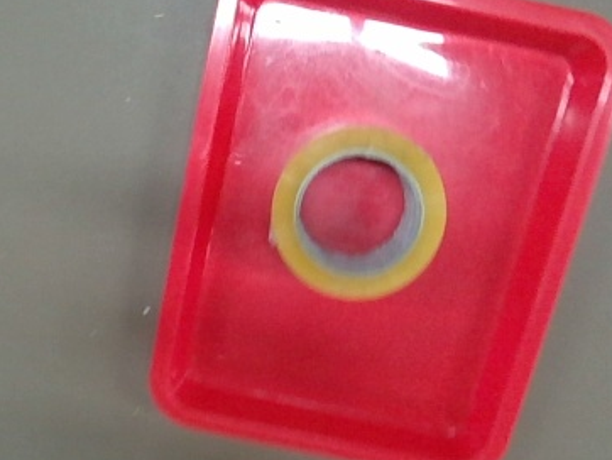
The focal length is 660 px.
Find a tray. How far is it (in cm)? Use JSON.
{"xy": [257, 367], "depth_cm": 49.5}
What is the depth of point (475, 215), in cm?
46.0
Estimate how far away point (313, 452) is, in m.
0.48
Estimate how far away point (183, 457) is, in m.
0.52
